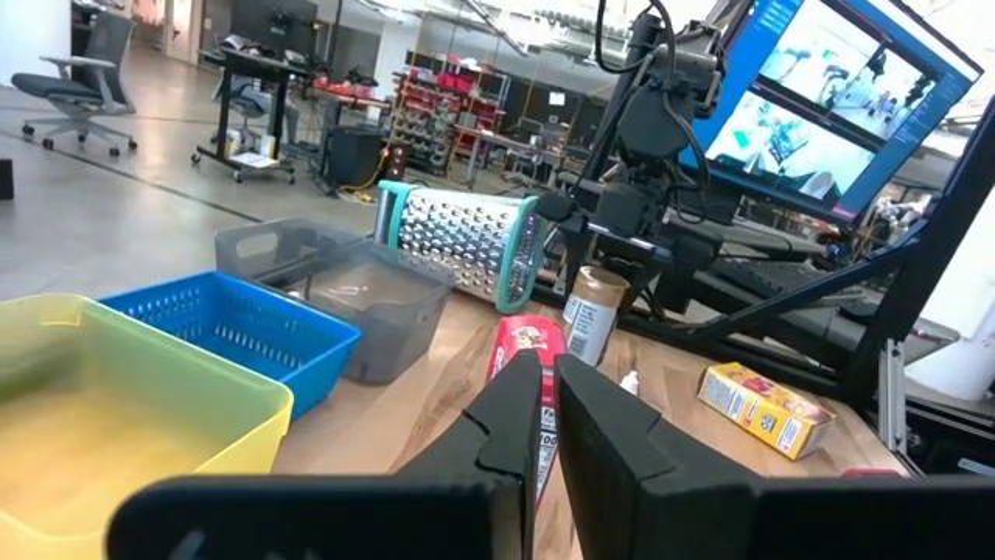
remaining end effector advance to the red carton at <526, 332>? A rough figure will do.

Approx. 19 centimeters.

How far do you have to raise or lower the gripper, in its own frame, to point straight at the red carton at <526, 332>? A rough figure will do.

8 centimeters down.

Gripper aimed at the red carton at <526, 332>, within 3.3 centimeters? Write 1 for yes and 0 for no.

0

